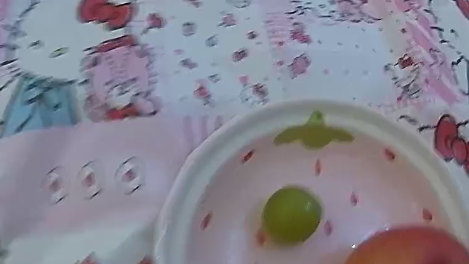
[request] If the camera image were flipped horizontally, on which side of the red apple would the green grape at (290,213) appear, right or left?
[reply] right
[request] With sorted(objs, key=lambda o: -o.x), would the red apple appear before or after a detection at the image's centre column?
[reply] before
